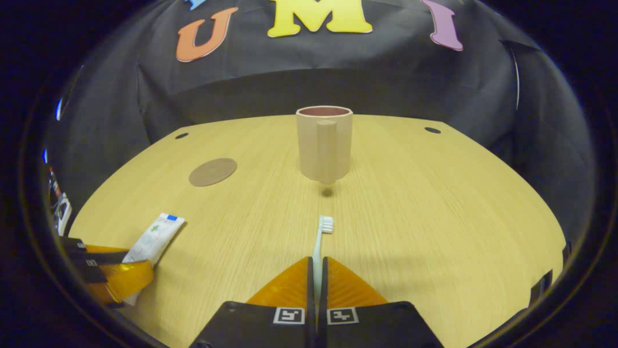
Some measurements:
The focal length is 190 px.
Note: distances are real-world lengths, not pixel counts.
the point at <208, 113>–the point at <334, 80> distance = 473 millimetres
the point at <353, 164>–the point at <244, 96> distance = 488 millimetres
the point at <470, 147>–the point at <168, 238> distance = 653 millimetres
